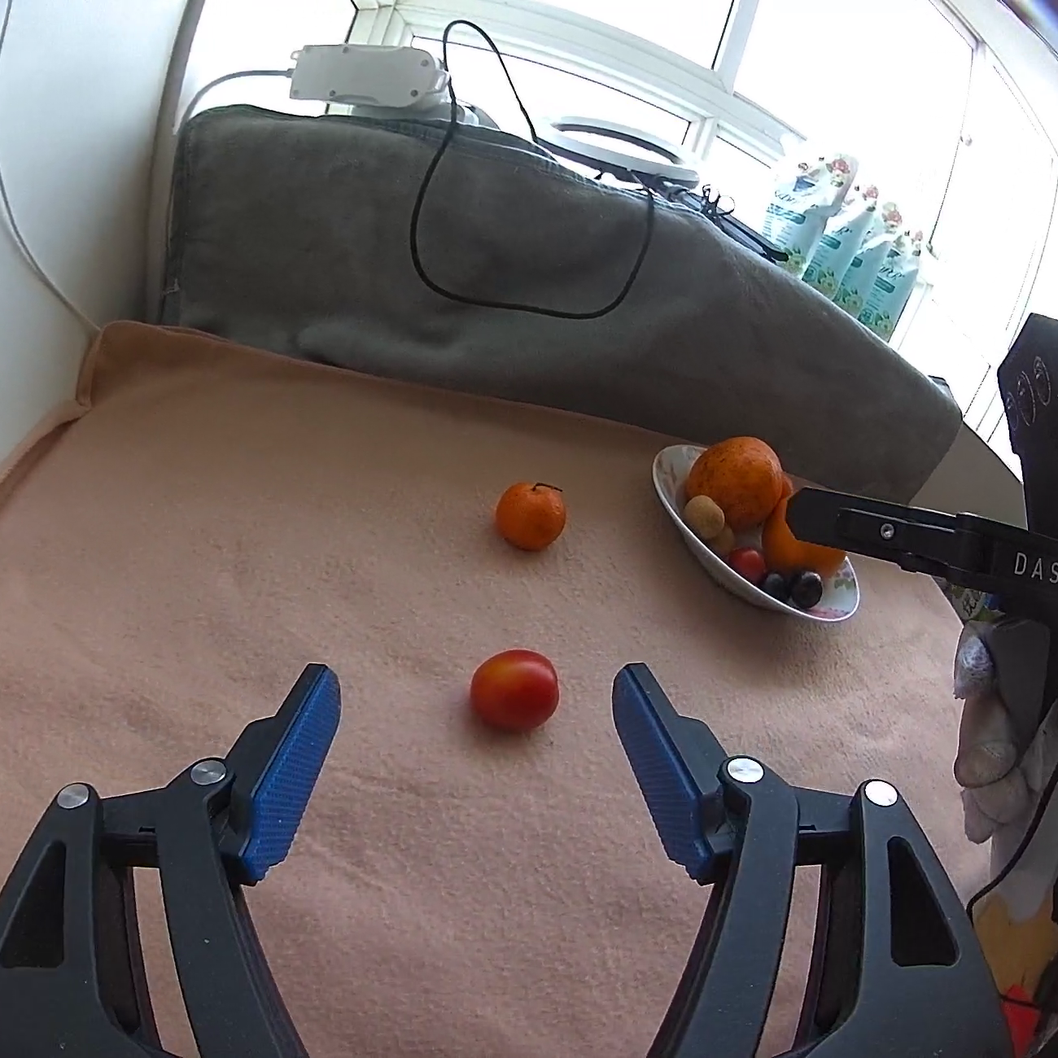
**Question:** Against the red tomato at column 516, row 684 as a reference, what is the depth of the plate at column 674, row 465 relative to the camera? Answer farther or closer.
**Answer:** Farther.

**Question:** To put the plate at column 674, row 465 at the red tomato at column 516, row 684, which way in the frame must it move? Answer with up or down.
**Answer:** Down.

**Question:** I'm curious, is the red tomato at column 516, row 684 wider than 20 mm?
**Answer:** Yes.

